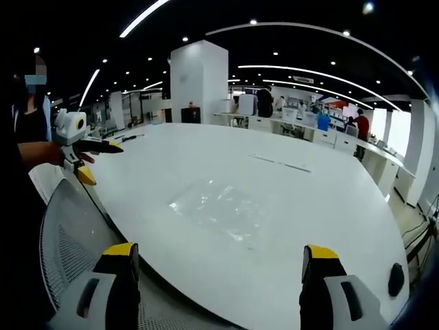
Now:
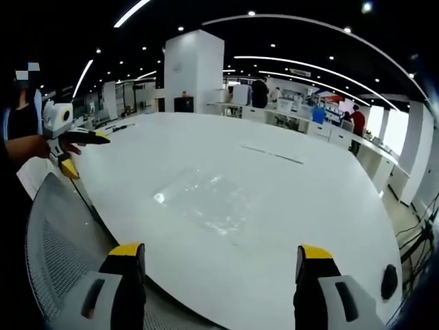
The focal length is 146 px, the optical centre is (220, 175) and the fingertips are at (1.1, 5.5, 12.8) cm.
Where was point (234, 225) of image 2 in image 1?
[246, 231]
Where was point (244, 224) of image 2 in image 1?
[257, 230]
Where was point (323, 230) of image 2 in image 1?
[329, 233]
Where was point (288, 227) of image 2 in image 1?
[297, 231]
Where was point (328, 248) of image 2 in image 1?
[334, 248]
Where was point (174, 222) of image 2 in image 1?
[188, 229]
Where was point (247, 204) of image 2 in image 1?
[258, 211]
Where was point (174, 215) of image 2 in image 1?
[187, 223]
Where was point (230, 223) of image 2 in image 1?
[242, 229]
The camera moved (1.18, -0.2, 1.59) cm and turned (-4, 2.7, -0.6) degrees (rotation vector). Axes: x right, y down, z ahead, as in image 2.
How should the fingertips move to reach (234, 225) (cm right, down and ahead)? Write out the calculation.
Same point in image 1: (246, 231)
Lens distortion: small
With the camera's turn undone = (246, 231) rotated by (4, -2.7, 0.6) degrees = (238, 219)
Disparity in y = 219 - 225 = -6 px, too small to triangulate
Depth ≈ 27.7 cm
Right of the camera ≈ 2.8 cm
Down from the camera ≈ 9.9 cm
From the fingertips = (right, down, depth) - fingertips = (2.8, 9.9, 27.7) - (1.1, 5.5, 12.8) = (1.7, 4.4, 14.9) cm
Between the fingers? no
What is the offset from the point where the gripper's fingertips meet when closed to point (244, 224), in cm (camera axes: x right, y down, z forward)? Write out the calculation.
Same point in image 1: (257, 230)
Lens distortion: small
With the camera's turn undone = (257, 230) rotated by (4, -2.7, 0.6) degrees = (248, 218)
Disparity in y = 218 - 224 = -6 px, too small to triangulate
Depth ≈ 28.0 cm
Right of the camera ≈ 5.0 cm
Down from the camera ≈ 9.9 cm
From the fingertips = (right, down, depth) - fingertips = (5.0, 9.9, 28.0) - (1.1, 5.5, 12.8) = (3.9, 4.4, 15.2) cm
Between the fingers? no
